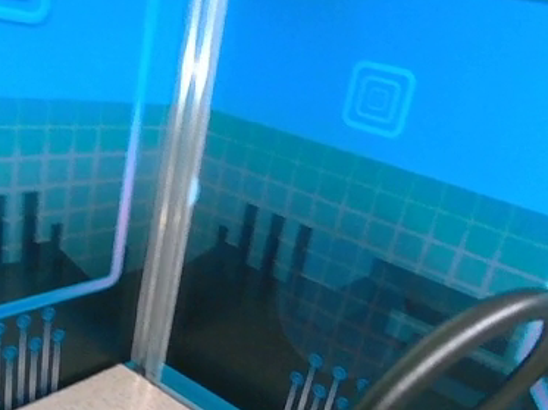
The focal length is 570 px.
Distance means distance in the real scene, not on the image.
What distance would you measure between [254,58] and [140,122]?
0.17 metres

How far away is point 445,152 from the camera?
63.7 cm

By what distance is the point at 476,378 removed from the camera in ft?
2.11

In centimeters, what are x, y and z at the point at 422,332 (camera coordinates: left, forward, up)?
(-17.5, 67.3, -15.1)

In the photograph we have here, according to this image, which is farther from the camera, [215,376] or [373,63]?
[215,376]

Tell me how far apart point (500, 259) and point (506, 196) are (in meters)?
0.07

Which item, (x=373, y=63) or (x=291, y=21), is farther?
(x=291, y=21)

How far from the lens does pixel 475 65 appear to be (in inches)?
24.04

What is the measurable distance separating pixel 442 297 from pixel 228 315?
31.7cm

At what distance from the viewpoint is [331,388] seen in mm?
748

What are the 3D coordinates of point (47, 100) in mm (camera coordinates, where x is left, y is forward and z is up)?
(250, 631, 115)

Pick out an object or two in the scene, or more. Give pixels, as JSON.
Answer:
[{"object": "black cable", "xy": [419, 351]}]

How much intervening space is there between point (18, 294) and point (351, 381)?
43.4cm

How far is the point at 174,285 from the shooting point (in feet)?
2.83

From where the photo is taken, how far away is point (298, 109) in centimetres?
72.6

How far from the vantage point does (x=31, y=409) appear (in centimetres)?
71.6

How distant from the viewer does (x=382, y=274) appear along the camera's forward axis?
692 millimetres

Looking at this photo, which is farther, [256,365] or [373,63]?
[256,365]
